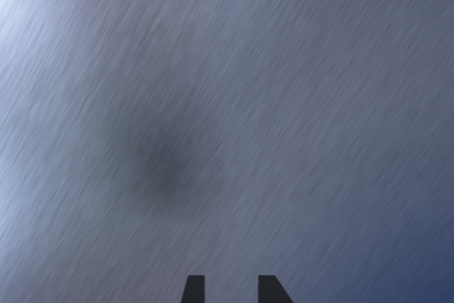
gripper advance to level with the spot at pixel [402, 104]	11.0 cm.
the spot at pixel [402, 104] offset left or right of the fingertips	Right 11.8 cm.
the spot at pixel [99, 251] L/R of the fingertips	Left.
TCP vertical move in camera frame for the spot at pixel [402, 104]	Up.
